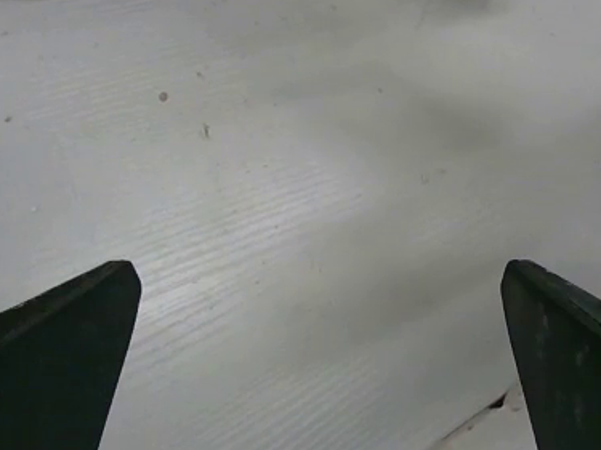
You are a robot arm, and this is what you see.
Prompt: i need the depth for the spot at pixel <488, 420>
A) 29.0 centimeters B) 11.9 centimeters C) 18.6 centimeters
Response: A

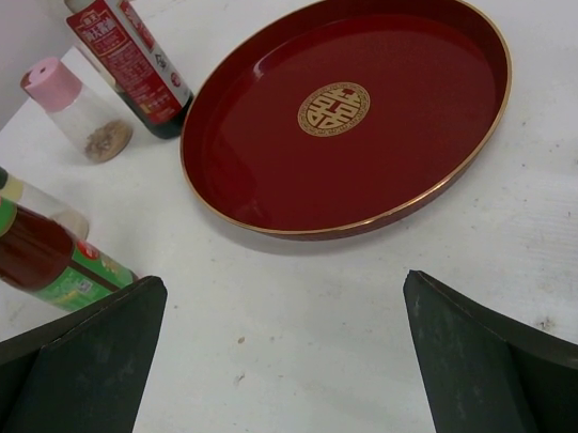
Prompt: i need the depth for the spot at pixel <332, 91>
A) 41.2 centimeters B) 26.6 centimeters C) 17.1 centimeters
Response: A

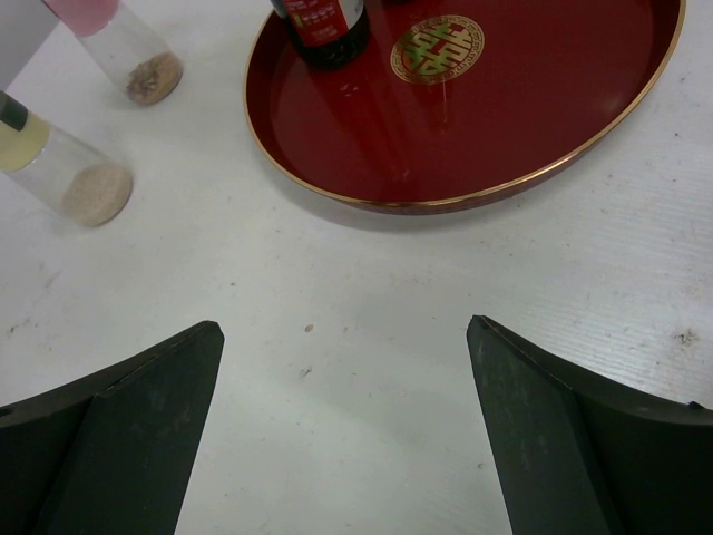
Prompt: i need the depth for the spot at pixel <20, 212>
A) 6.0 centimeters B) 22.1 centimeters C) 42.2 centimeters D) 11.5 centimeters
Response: C

